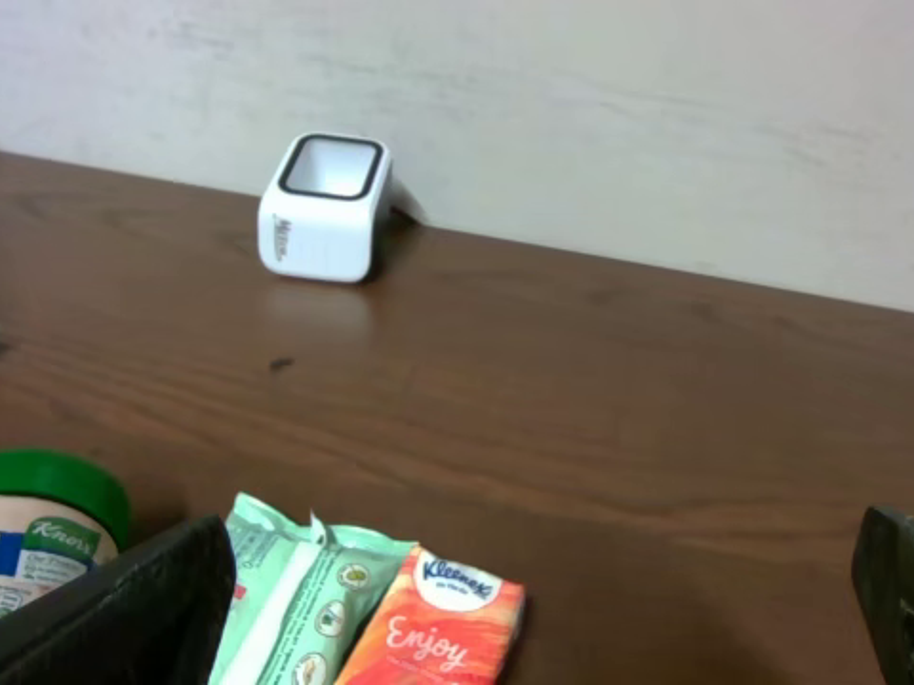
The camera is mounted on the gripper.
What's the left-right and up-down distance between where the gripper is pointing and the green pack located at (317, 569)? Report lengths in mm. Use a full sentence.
You point straight at the green pack located at (317, 569) after moving 85mm left and 110mm down.
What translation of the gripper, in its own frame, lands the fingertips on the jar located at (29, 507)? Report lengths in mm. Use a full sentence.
Measured from the fingertips in the tool frame, the jar located at (29, 507) lies 172mm left, 67mm down and 93mm forward.
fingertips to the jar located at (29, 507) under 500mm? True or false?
true
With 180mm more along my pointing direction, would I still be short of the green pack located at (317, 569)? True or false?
false
